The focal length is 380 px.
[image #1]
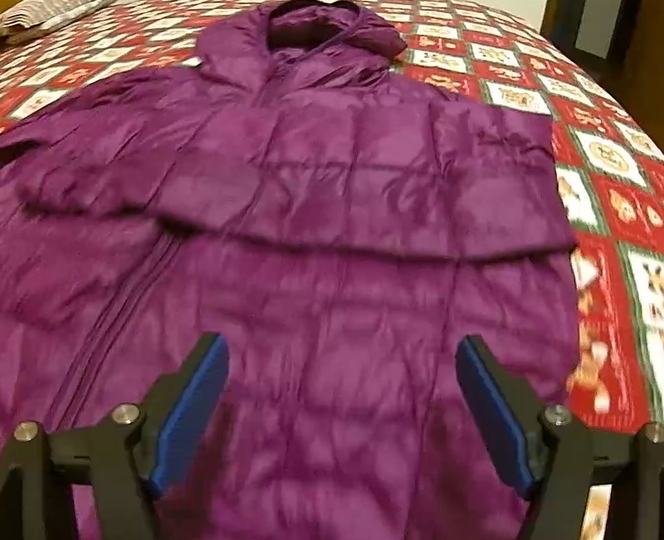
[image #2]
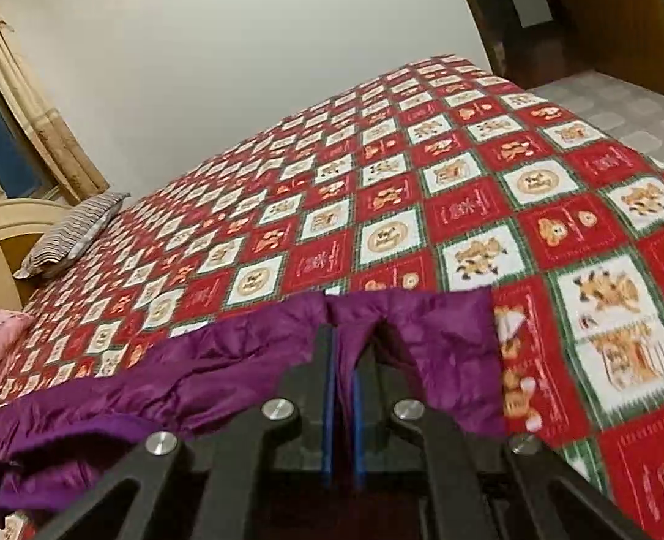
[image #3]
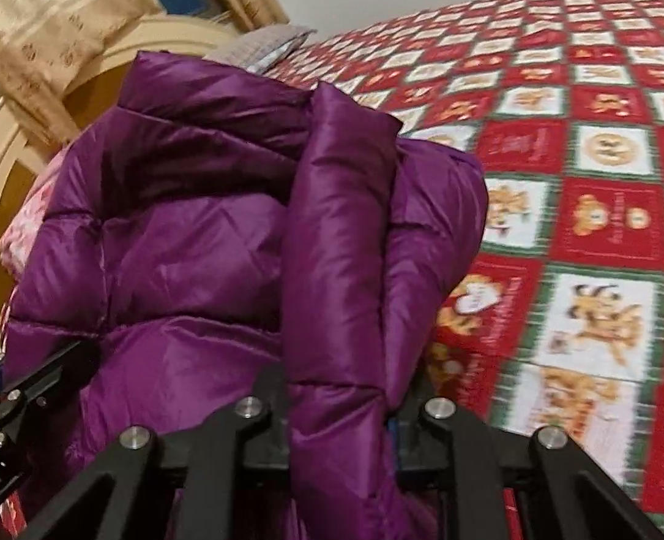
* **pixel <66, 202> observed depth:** 17 cm
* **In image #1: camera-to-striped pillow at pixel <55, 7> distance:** 81 cm
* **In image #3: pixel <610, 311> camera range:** 18 cm
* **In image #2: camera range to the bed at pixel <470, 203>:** 40 cm
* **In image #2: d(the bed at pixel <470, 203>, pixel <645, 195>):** 20 cm
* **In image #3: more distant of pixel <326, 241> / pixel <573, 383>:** pixel <573, 383>
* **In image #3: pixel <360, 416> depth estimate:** 8 cm
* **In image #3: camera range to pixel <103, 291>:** 16 cm
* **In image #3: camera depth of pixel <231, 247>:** 14 cm
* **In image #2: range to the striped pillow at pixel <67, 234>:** 128 cm
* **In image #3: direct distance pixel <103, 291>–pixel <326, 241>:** 13 cm
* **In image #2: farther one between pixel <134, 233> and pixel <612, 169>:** pixel <134, 233>
